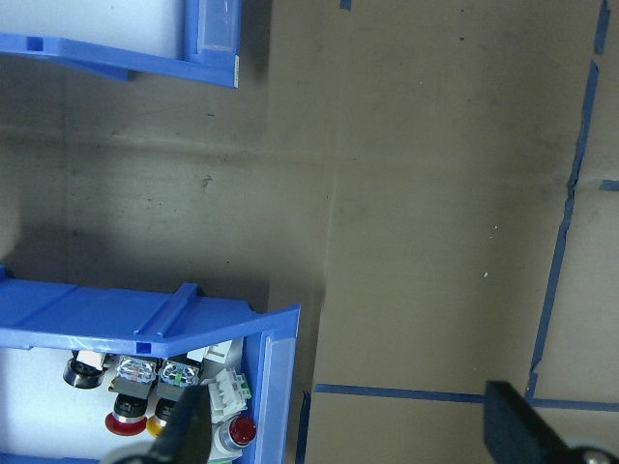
Question: Estimate how far from the lens the surface at column 451, row 171 is. Use cm.
Answer: around 43.2cm

Question: The button box at column 146, row 319 is how far from the camera, in cm?
Answer: around 36.0cm

Question: What distance separates the surface at column 205, row 105 from the surface at column 577, row 185, in cm?
Answer: around 36.7cm

